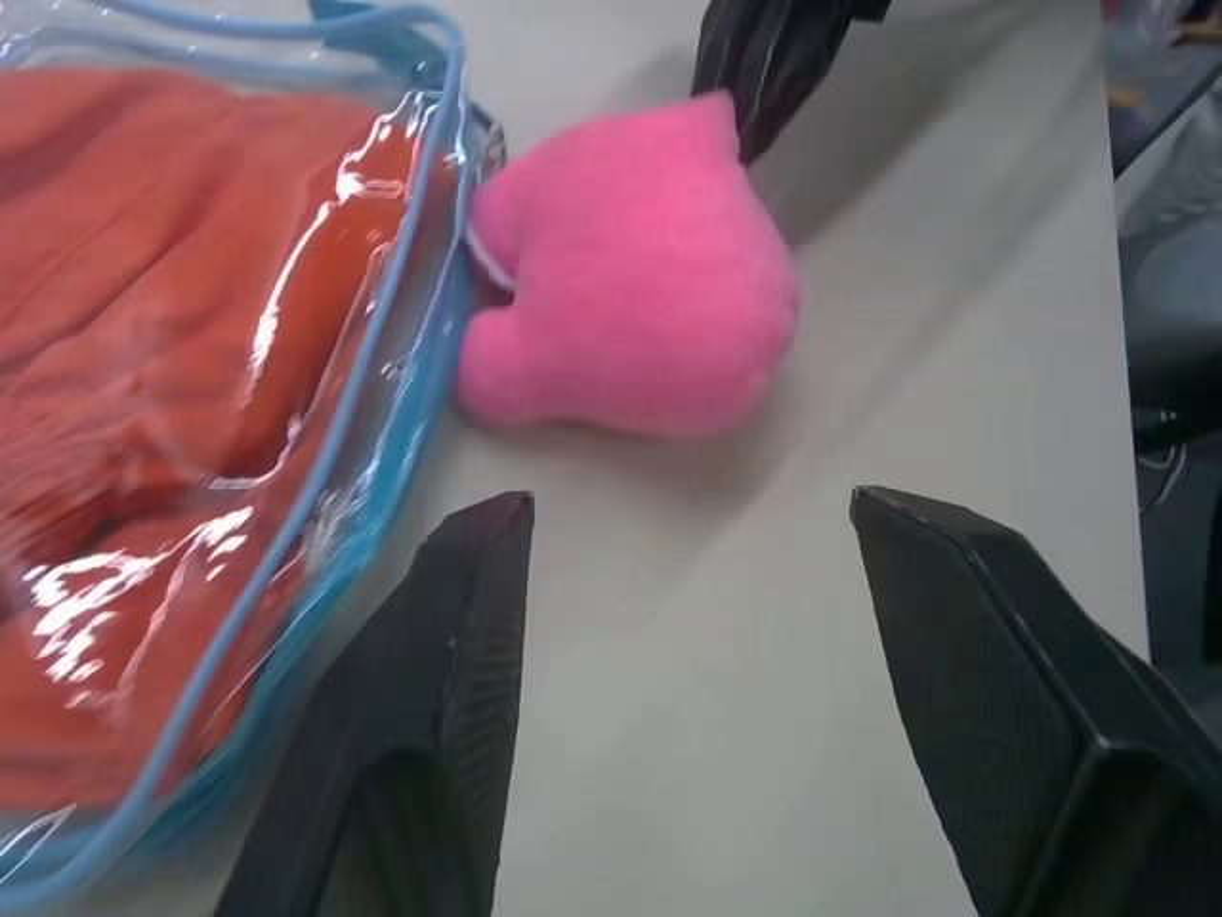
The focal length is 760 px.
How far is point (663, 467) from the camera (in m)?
0.179
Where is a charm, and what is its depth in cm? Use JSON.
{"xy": [632, 285], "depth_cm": 17.2}
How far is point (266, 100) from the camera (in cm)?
20.9
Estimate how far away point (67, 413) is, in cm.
16.0
